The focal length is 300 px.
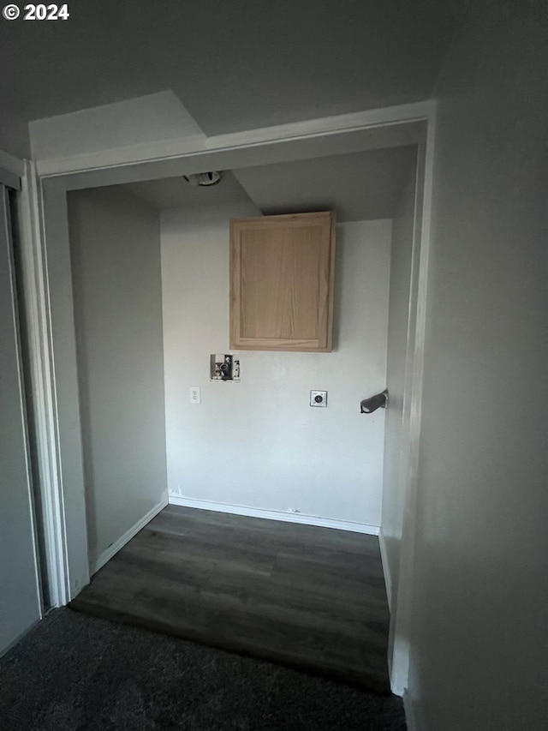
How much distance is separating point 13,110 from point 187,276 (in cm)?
121

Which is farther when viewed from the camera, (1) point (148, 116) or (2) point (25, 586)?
(2) point (25, 586)

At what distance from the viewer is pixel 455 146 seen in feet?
2.58

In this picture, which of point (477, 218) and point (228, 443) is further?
point (228, 443)

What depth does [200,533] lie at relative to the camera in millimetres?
2248

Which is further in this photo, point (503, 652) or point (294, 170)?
point (294, 170)

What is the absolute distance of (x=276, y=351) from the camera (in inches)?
88.8

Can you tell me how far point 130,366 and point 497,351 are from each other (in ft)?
6.91

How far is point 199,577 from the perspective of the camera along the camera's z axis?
1.85 meters

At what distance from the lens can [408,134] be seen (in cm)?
107

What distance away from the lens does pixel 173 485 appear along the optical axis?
102 inches

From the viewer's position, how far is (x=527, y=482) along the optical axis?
44 centimetres

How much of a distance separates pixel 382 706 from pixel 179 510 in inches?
71.0

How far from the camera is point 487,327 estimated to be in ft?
1.95

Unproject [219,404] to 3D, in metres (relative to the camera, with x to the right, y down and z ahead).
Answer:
(-0.43, 0.31, 2.41)

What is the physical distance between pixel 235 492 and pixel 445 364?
6.81ft

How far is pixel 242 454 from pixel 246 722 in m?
1.42

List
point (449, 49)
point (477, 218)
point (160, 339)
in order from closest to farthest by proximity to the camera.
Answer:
point (477, 218), point (449, 49), point (160, 339)

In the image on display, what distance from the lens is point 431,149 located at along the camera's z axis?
100 cm

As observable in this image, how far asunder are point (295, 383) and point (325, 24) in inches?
70.6

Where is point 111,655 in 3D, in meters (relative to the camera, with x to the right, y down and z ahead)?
(-0.74, 1.32, 1.38)

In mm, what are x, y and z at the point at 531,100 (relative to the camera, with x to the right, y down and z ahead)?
(379, -389, 448)

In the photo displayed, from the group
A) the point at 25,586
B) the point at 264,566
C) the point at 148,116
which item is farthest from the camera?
the point at 264,566
